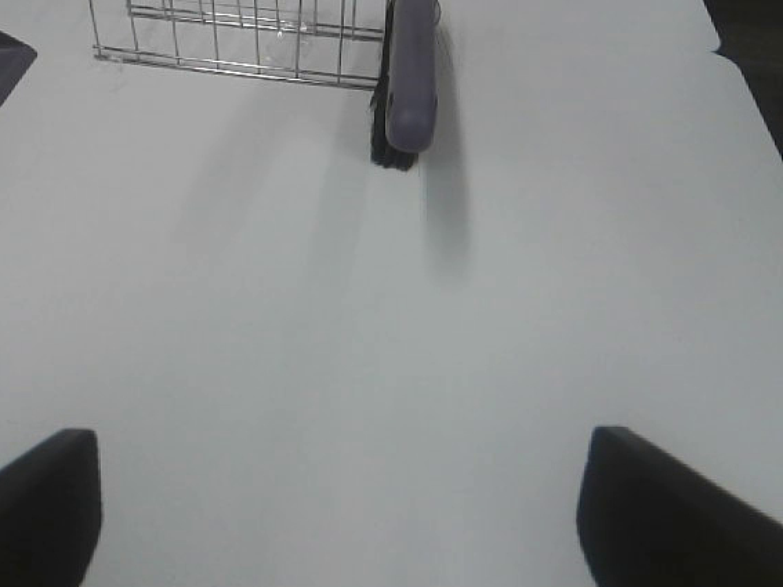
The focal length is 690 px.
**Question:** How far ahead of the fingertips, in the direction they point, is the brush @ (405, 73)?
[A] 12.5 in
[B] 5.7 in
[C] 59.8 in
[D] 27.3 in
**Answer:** [A]

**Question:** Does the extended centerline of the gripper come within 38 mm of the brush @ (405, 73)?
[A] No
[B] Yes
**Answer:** [A]

